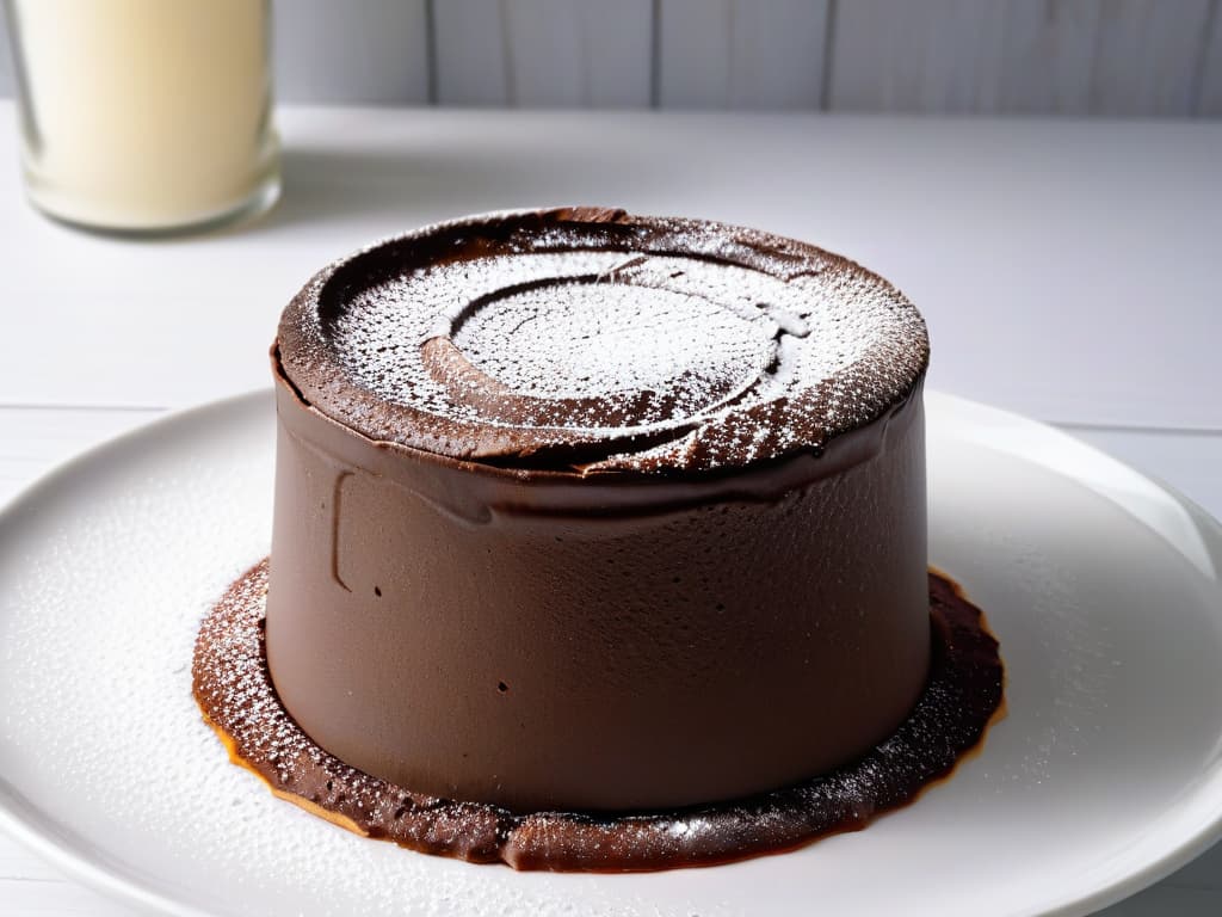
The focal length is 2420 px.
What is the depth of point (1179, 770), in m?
0.361
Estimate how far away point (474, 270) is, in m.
0.417
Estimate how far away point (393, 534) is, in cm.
36.1
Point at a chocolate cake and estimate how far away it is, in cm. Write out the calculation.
Location: (593, 521)
Edges: (220, 607), (923, 472)
Span in the image = sqrt((923 - 220)^2 + (607 - 472)^2) = 716 px
True span: about 10.8 cm
Depth = focal length * true span / span in the image = 2420 * 10.8 / 716 = 36.5 cm
